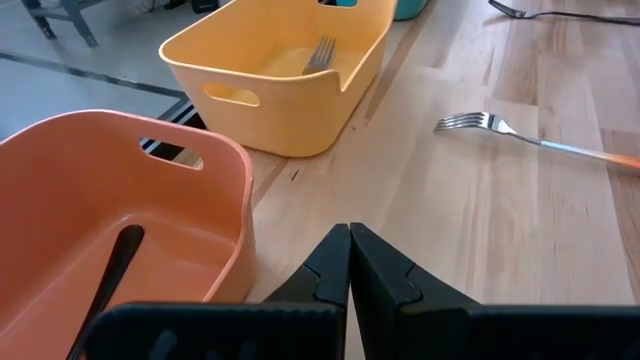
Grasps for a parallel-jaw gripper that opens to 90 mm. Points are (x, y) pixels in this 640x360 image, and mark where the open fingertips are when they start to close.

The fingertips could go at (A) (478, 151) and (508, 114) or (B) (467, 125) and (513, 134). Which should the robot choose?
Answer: A

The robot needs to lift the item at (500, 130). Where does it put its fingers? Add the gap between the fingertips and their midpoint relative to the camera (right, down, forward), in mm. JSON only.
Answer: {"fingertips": [[479, 148], [492, 111]], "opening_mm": 54, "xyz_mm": [136, -44, 266]}

